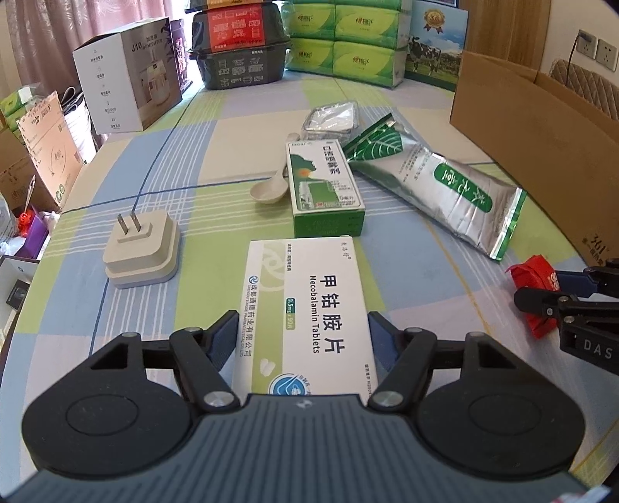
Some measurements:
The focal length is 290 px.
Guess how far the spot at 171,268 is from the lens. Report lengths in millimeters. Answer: The depth is 205 mm.
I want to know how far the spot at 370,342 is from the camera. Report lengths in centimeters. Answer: Maybe 13.4 cm.
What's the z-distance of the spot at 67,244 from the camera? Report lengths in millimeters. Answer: Somewhere near 236 mm.
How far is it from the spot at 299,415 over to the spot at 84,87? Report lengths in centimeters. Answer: I'd say 56.3 cm.
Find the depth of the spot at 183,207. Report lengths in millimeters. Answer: I'd estimate 267 mm.
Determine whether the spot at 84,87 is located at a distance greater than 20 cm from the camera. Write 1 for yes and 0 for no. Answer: 1
